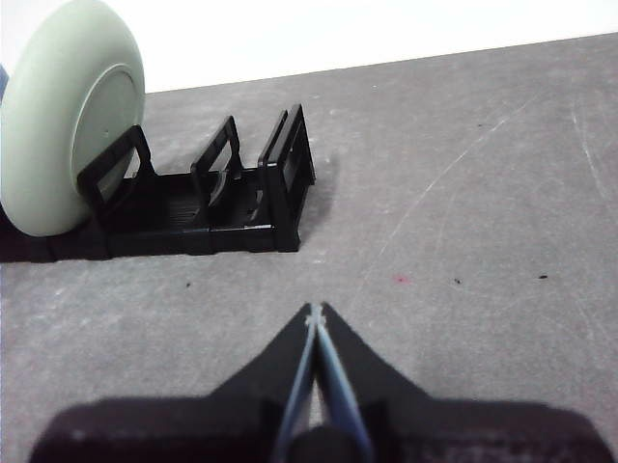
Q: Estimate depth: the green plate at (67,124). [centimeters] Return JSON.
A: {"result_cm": 30.2}
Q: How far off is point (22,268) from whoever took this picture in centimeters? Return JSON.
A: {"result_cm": 38.8}
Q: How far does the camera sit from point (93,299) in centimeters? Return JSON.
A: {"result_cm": 33.7}
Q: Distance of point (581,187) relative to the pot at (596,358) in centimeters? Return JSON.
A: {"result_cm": null}
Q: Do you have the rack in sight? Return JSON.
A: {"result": true}
